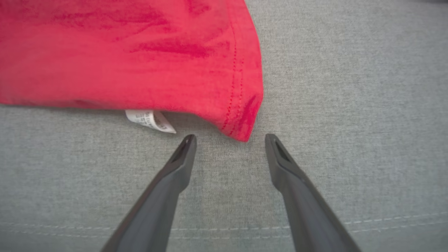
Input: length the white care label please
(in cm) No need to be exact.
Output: 3 centimetres
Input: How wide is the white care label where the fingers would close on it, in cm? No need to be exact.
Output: 1 centimetre
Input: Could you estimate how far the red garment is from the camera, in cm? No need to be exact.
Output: 12 centimetres
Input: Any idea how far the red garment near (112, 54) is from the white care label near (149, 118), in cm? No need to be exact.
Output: 6 centimetres
